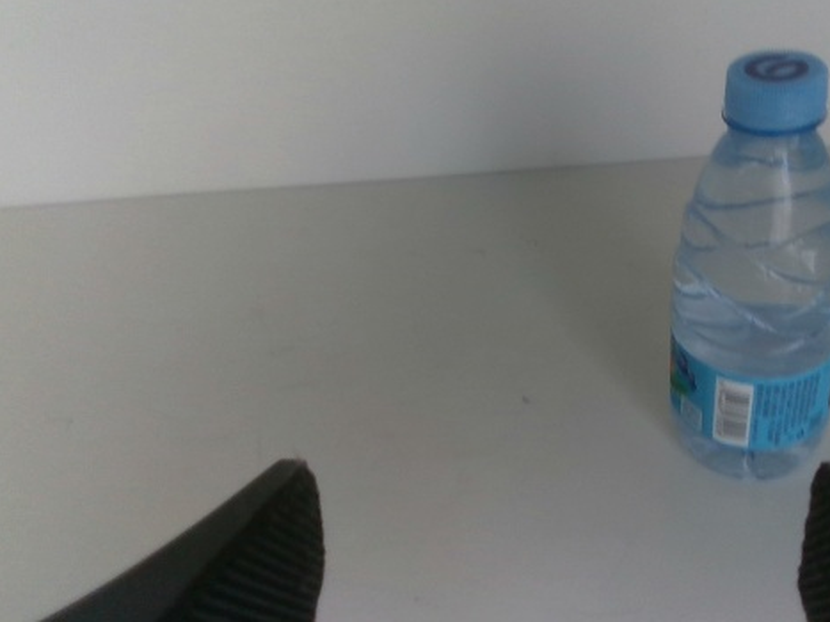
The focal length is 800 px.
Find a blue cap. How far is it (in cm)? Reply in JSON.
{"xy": [777, 79], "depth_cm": 25.1}
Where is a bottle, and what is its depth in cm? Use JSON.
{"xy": [761, 263], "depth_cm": 28.0}
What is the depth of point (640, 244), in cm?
47.9
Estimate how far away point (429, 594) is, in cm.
31.3
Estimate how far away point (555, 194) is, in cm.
53.0
